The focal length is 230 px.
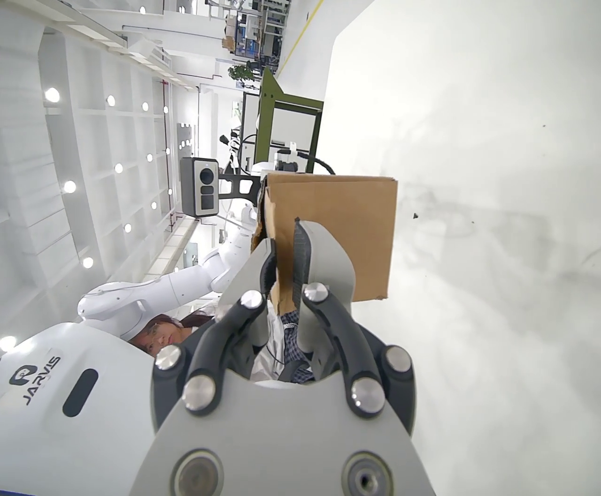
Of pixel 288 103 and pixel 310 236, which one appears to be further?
pixel 288 103

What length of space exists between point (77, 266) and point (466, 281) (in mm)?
5679

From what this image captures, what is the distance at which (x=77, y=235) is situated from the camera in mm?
4060

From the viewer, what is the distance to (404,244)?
30.6 cm

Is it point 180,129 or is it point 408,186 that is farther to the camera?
point 180,129

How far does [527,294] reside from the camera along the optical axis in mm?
160

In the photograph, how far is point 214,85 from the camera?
582.3 centimetres

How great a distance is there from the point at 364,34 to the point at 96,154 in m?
5.609

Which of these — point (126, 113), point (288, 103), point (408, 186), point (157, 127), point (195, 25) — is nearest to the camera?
point (408, 186)

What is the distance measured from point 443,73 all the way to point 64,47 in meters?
5.691

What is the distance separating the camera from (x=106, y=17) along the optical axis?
3.408 m

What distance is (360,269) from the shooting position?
144 mm

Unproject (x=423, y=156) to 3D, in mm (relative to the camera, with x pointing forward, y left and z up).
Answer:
(275, -162, 102)

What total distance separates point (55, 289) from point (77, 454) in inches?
200.76

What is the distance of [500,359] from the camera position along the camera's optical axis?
0.177 meters

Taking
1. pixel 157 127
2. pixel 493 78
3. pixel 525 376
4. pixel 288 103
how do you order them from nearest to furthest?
1. pixel 525 376
2. pixel 493 78
3. pixel 288 103
4. pixel 157 127

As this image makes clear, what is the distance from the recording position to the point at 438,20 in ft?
0.794

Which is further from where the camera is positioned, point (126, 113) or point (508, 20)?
point (126, 113)

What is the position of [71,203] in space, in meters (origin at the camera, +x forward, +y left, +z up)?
(3.844, 4.075, 0.605)

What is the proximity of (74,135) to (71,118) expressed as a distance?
0.280 m

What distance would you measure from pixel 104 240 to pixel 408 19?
5.972m

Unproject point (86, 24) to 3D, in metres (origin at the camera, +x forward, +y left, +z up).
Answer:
(3.024, 3.244, 3.309)

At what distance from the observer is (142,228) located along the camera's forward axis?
18.661ft
